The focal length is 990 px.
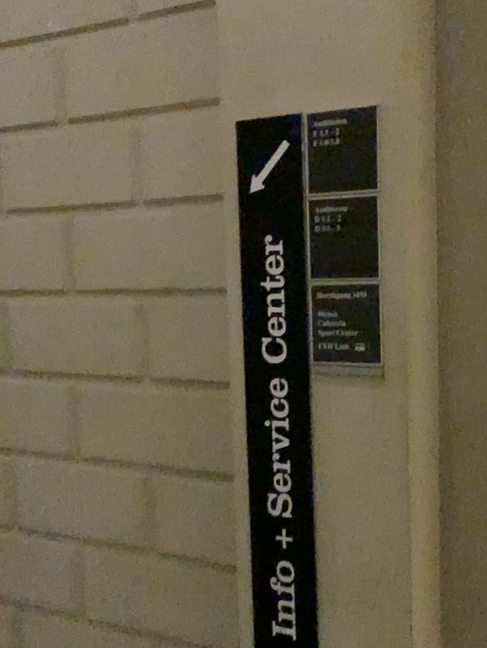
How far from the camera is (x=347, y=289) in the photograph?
8.17ft

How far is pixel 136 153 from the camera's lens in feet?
10.2

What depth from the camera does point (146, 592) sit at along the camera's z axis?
321 cm

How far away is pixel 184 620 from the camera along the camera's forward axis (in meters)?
3.11

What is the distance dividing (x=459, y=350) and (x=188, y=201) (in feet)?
3.11

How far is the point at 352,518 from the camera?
252 centimetres

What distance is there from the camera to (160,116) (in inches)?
120

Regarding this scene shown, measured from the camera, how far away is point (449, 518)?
260 centimetres

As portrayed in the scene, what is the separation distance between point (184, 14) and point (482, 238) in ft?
3.72

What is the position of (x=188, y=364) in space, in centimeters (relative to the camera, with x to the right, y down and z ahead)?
(-17, 12, 304)

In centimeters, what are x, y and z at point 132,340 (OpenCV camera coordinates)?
(-35, 5, 317)

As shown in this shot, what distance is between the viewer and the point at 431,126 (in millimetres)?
2508

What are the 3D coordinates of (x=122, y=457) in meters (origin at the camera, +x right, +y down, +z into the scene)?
(-0.39, 0.43, 3.22)

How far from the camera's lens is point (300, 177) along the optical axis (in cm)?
257
